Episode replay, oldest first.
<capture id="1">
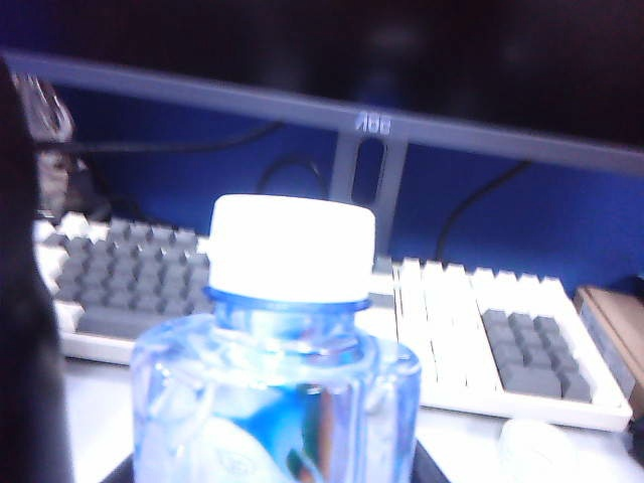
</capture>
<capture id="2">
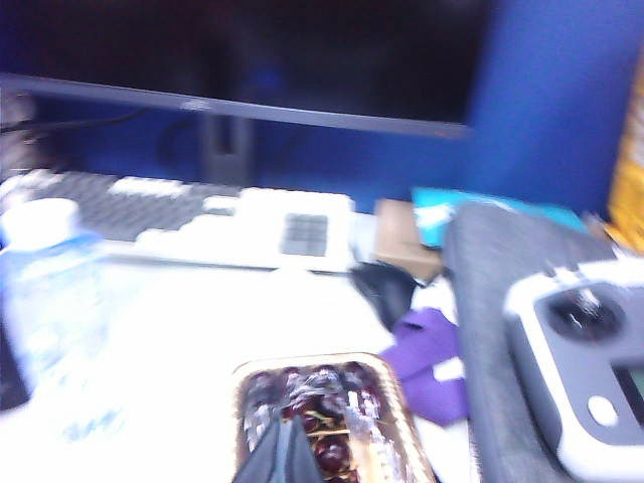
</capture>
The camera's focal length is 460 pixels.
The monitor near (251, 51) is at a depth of 49.0 cm.
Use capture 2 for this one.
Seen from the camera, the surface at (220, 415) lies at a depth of 37.3 cm.
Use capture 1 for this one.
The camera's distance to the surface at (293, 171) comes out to 48.4 cm.
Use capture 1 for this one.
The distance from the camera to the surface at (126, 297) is 32.8 cm.
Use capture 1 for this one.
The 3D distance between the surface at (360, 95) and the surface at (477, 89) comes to 7.5 cm.
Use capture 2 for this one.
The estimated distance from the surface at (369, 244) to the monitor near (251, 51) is 28.9 cm.
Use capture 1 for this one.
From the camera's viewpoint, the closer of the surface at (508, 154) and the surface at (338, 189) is the surface at (508, 154).
